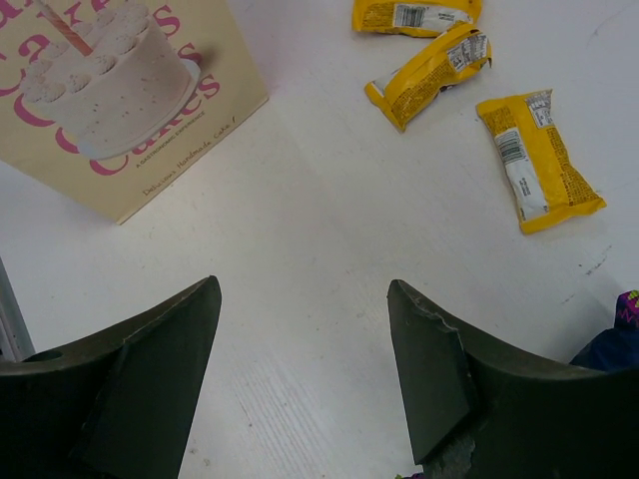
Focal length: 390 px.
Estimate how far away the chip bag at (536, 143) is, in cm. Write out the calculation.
Actual span ~ 12.2 cm
Opposite edges: (518, 95), (565, 220)
Span in the image = sqrt((565 - 518)**2 + (220 - 95)**2) = 134 px
Distance from the camera = focal length * actual span / span in the image = 390 * 12.2 / 134 = 35.5 cm
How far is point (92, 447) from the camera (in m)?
0.07
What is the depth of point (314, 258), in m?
0.36
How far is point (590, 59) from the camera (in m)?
0.37
